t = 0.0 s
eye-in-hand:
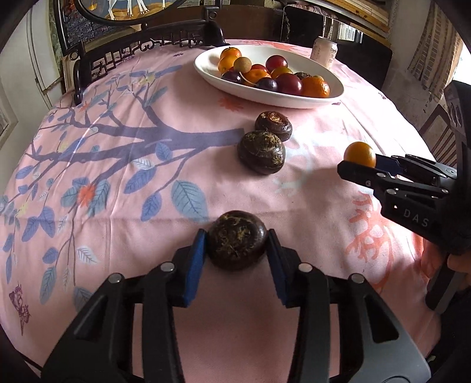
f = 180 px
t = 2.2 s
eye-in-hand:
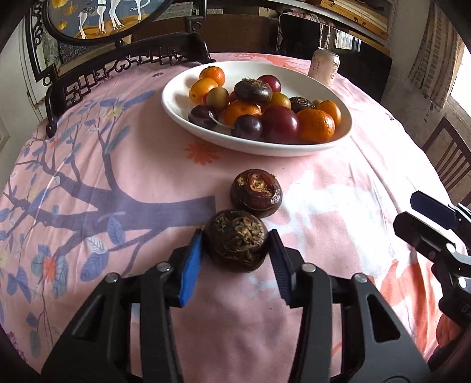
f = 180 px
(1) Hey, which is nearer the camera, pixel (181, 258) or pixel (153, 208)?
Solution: Pixel (181, 258)
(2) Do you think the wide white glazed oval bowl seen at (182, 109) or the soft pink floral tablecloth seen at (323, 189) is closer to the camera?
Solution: The soft pink floral tablecloth
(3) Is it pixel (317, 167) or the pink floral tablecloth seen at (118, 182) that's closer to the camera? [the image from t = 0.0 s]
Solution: The pink floral tablecloth seen at (118, 182)
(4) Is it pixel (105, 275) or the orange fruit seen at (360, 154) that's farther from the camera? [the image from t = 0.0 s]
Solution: The orange fruit seen at (360, 154)
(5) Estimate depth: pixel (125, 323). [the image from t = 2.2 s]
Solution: 49 mm
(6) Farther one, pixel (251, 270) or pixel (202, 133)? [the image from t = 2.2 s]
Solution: Pixel (202, 133)
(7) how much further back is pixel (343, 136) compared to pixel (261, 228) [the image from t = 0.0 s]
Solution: 91 mm
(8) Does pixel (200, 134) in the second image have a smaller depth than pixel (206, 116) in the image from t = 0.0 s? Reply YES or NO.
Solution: YES
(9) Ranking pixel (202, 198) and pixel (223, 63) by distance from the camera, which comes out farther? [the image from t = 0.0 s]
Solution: Pixel (223, 63)
